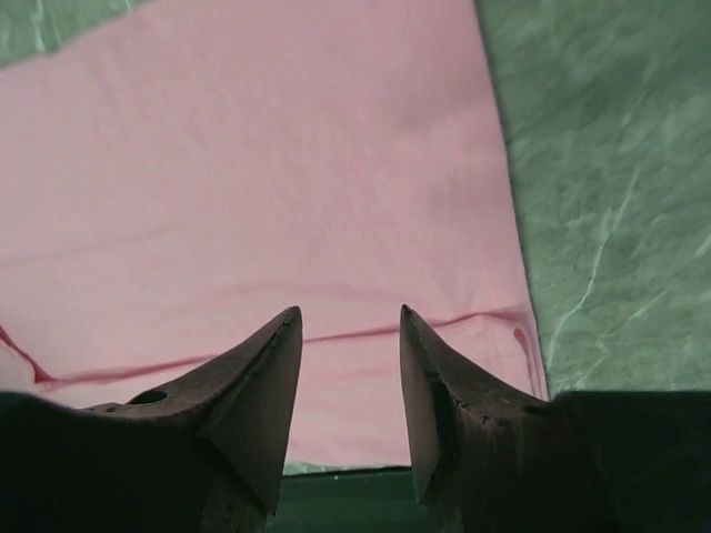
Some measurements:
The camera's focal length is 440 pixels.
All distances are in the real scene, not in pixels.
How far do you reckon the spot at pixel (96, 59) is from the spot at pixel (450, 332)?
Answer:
That's roughly 24.4 centimetres.
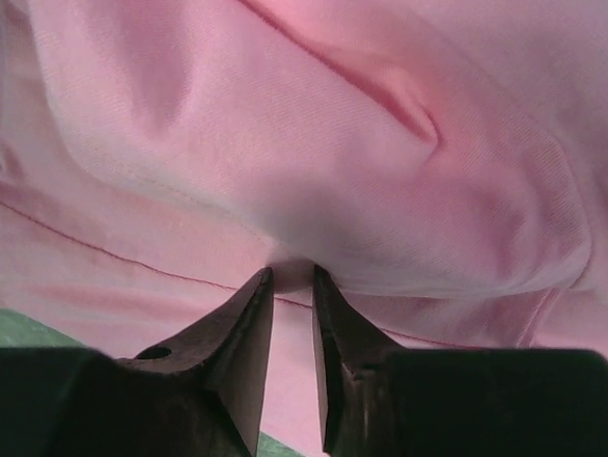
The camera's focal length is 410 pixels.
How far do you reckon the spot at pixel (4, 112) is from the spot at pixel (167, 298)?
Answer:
That's roughly 9.8 centimetres.
